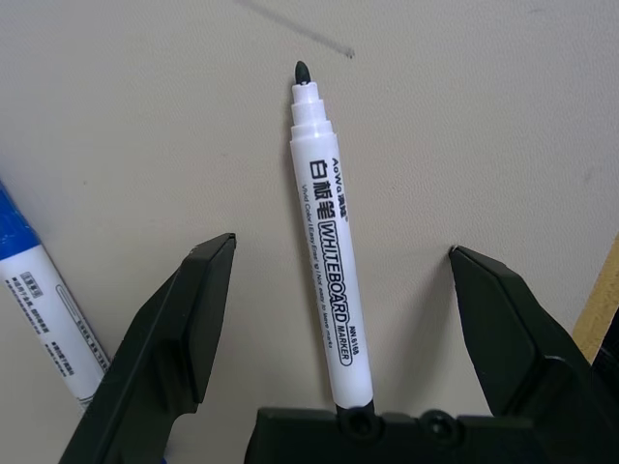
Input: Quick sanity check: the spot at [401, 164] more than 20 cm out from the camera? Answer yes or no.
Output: no
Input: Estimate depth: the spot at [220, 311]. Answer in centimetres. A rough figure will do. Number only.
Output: 11
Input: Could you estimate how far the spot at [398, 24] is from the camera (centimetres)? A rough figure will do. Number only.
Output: 11
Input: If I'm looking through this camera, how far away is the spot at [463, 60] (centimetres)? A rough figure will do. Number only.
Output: 12
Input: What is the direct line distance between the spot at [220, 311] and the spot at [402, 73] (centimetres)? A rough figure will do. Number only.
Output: 9
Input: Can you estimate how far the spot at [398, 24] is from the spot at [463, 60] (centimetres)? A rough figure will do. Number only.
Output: 2
